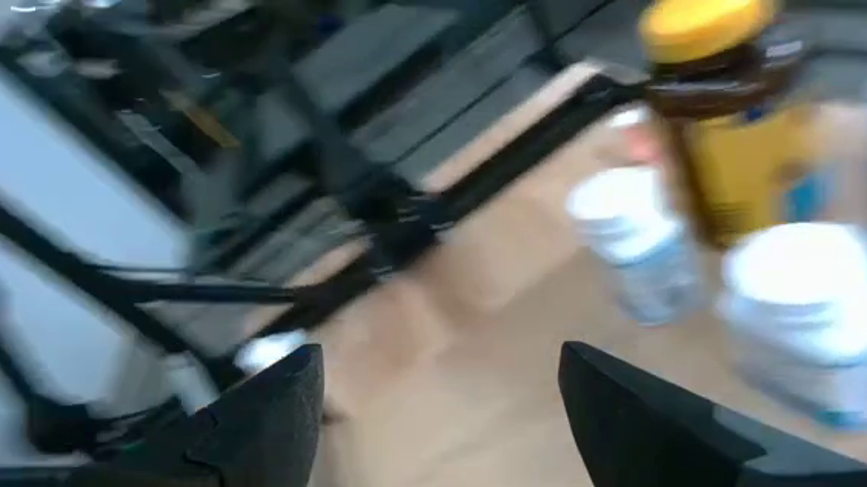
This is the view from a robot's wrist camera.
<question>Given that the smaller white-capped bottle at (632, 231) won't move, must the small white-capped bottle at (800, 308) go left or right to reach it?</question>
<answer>Left</answer>
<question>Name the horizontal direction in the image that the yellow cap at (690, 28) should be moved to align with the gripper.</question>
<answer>Left</answer>
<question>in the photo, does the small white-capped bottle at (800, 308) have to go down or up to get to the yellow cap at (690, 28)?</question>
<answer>Up</answer>
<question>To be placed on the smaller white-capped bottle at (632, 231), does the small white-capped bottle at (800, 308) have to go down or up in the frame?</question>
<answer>Up</answer>
